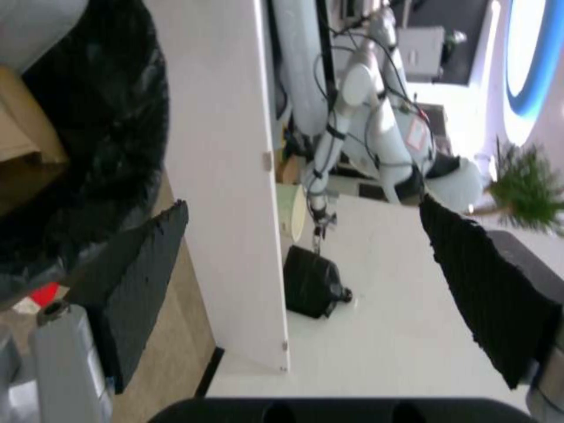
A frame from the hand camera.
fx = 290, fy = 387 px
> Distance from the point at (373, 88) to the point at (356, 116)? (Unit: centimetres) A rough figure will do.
approximately 10 cm
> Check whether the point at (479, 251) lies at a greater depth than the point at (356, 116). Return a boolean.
false
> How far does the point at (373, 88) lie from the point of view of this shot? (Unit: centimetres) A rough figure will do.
approximately 87 cm
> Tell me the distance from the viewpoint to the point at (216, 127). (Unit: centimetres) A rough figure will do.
approximately 80 cm
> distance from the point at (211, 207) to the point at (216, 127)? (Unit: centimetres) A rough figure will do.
approximately 23 cm
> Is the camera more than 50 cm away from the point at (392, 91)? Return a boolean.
true
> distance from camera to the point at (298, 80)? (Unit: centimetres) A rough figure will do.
approximately 102 cm
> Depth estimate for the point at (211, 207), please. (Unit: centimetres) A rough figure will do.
approximately 96 cm
